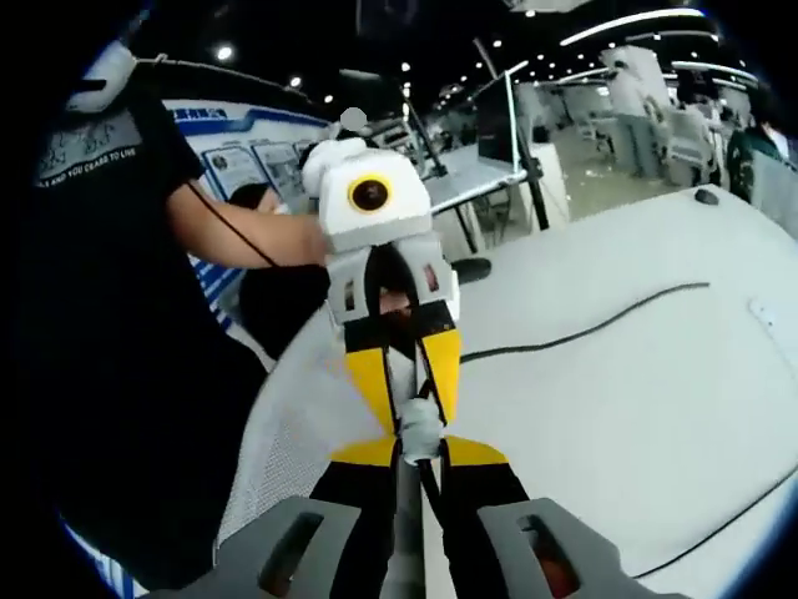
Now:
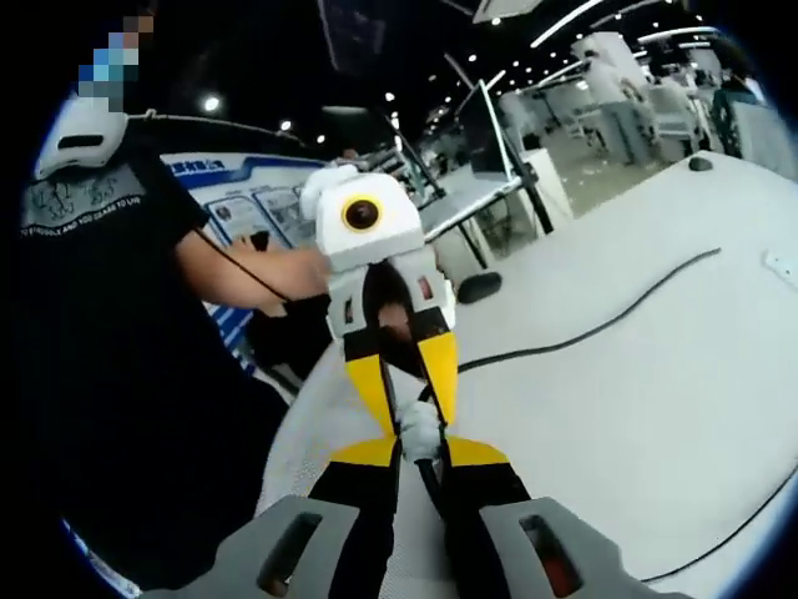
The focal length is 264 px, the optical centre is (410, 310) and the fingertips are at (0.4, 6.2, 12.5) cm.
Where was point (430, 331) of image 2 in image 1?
[435, 326]
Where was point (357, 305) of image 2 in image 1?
[358, 290]
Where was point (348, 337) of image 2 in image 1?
[349, 325]
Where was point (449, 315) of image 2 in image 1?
[454, 309]
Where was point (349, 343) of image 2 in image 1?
[350, 332]
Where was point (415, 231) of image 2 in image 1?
[424, 217]
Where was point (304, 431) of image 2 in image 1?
[286, 403]
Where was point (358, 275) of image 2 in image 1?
[360, 257]
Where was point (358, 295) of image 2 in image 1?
[360, 279]
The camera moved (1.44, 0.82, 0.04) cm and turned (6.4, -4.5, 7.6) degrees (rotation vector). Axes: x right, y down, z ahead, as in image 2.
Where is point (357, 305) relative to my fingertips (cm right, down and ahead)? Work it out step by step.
Match in image 1: (358, 290)
Lens distortion: small
Without the rotation = (358, 290) rotated by (-6.4, 4.5, -7.6) degrees = (379, 325)
Disparity in x = 379 − 357 = 22 px
Pixels from centre = 379 − 410 = -31 px
Depth = (focal length × move right − pixels from centre × move ahead) ÷ disparity = (264 × 1.44 − (-31) × 0.04) ÷ 22 = (380.16 − (-1.24)) ÷ 22 = 381.4 ÷ 22 = 17.3 cm
Right of the camera = (x − centre x) × depth ÷ focal length = (357 − 410) × 17.3 ÷ 264 = -3.5 cm
Down from the camera = (y − centre y) × depth ÷ focal length = (305 − 310) × 17.3 ÷ 264 = -0.3 cm
From the fingertips = (right, down, depth) − fingertips = (-3.5, -0.3, 17.3) − (0.4, 6.2, 12.5) = (-3.9, -6.5, 4.8) cm
Between the fingers? no
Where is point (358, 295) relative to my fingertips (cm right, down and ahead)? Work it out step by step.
Match in image 1: (360, 279)
Lens distortion: small
Without the rotation = (360, 279) rotated by (-6.4, 4.5, -7.6) degrees = (380, 314)
Disparity in x = 380 − 358 = 22 px
Pixels from centre = 380 − 410 = -30 px
Depth = (focal length × move right − pixels from centre × move ahead) ÷ disparity = (264 × 1.44 − (-30) × 0.04) ÷ 22 = (380.16 − (-1.2)) ÷ 22 = 381.36 ÷ 22 = 17.3 cm
Right of the camera = (x − centre x) × depth ÷ focal length = (358 − 410) × 17.3 ÷ 264 = -3.4 cm
Down from the camera = (y − centre y) × depth ÷ focal length = (295 − 310) × 17.3 ÷ 264 = -1.0 cm
From the fingertips = (right, down, depth) − fingertips = (-3.4, -1.0, 17.3) − (0.4, 6.2, 12.5) = (-3.8, -7.2, 4.8) cm
Between the fingers? no
